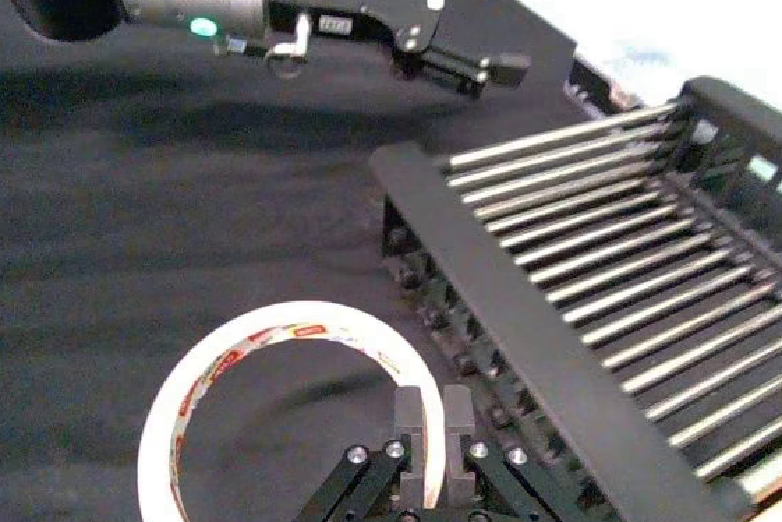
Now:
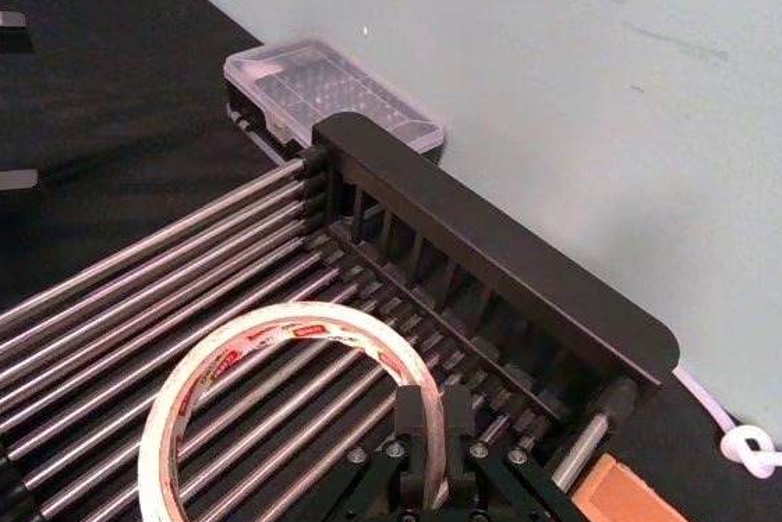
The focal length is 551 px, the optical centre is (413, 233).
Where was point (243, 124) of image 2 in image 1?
[582, 96]
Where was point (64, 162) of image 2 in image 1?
[445, 103]
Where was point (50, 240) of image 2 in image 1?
[442, 149]
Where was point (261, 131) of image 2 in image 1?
[600, 101]
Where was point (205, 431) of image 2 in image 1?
[581, 284]
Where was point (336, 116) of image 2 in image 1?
[704, 77]
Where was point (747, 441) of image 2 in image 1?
out of view
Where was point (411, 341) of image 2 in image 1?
[746, 269]
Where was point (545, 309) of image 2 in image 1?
out of view
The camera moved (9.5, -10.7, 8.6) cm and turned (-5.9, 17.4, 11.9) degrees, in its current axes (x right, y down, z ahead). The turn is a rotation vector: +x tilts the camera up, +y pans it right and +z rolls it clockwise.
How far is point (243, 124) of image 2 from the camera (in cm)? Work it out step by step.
Same point in image 1: (582, 96)
Lens distortion: small
With the camera's turn undone = (582, 96) rotated by (5.9, -17.4, -11.9) degrees = (376, 25)
Parallax in x = 376 − 243 = 133 px
Pixels from centre = 376 − 413 = -37 px
Depth = (focal length × move right − pixels from centre × move ahead) ÷ parallax = (551 × 9.5 − (-37) × 8.6) ÷ 133 = (5234.5 − (-318.2)) ÷ 133 = 5552.7 ÷ 133 = 41.7 cm
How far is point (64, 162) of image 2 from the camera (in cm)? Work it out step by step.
Same point in image 1: (445, 103)
Lens distortion: small
With the camera's turn undone = (445, 103) rotated by (5.9, -17.4, -11.9) degrees = (238, 49)
Parallax in x = 238 − 64 = 174 px
Pixels from centre = 238 − 413 = -175 px
Depth = (focal length × move right − pixels from centre × move ahead) ÷ parallax = (551 × 9.5 − (-175) × 8.6) ÷ 174 = (5234.5 − (-1505)) ÷ 174 = 6739.5 ÷ 174 = 38.7 cm
